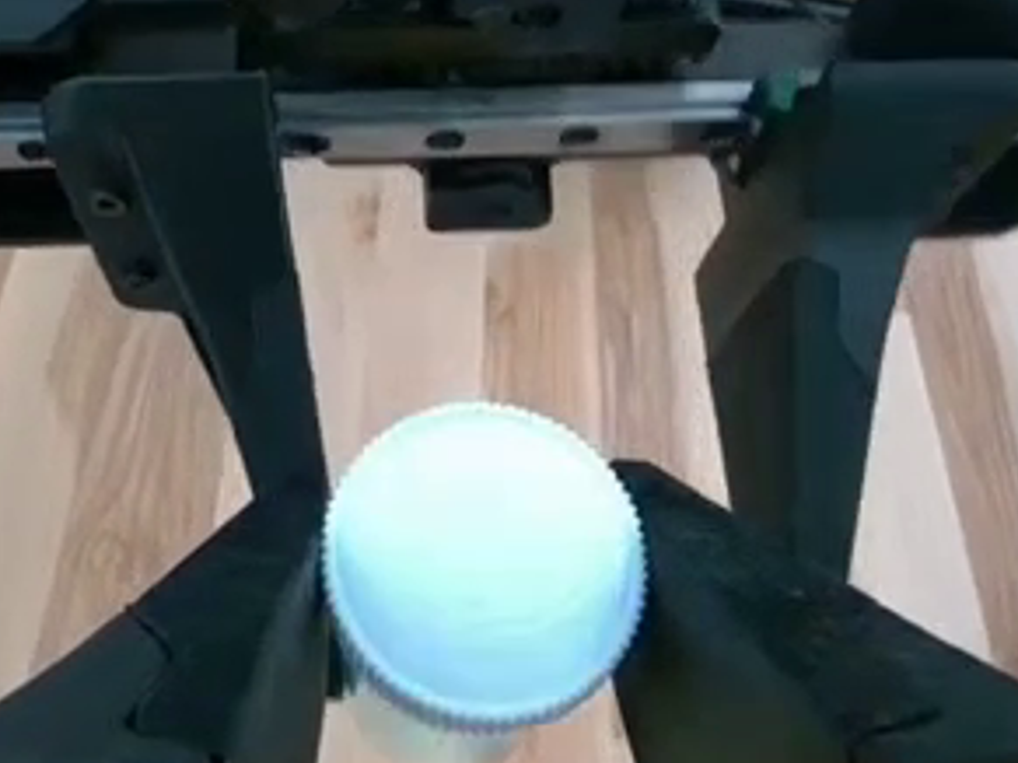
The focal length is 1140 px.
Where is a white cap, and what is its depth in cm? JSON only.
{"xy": [481, 551], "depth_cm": 9.2}
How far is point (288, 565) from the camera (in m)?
0.08
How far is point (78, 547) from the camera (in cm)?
35.9
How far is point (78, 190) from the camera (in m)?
0.15
